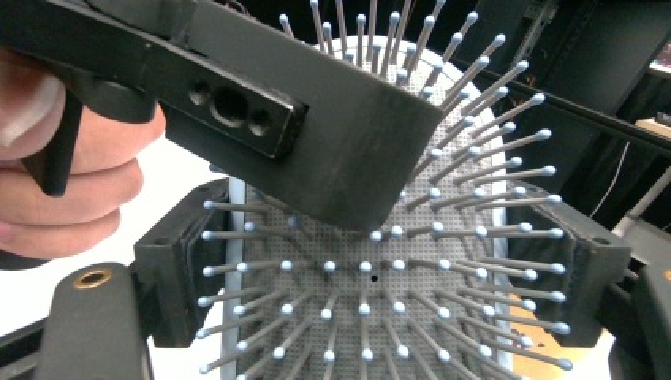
Estimate depth: the spot at (274, 241). Tell me briefly.

8.0 cm, roughly.

Estimate depth: the spot at (244, 271). Tell me briefly.

7.6 cm, roughly.

Estimate depth: the spot at (589, 295). Tell me briefly.

7.0 cm, roughly.

Estimate depth: the spot at (475, 311). Tell me briefly.

7.7 cm, roughly.

Estimate depth: the spot at (195, 296). Tell me briefly.

7.1 cm, roughly.

Estimate depth: the spot at (409, 361). Tell me briefly.

7.7 cm, roughly.

